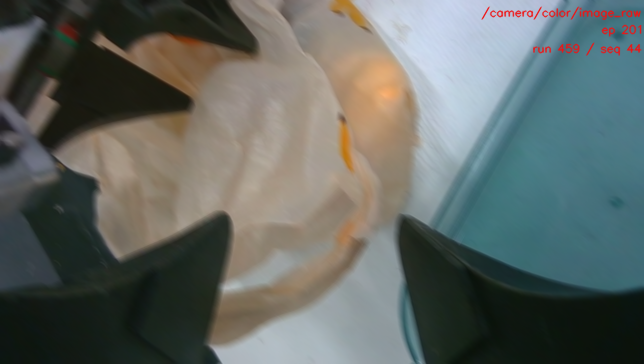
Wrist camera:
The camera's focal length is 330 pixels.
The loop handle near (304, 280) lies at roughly 0.17 m from the camera.
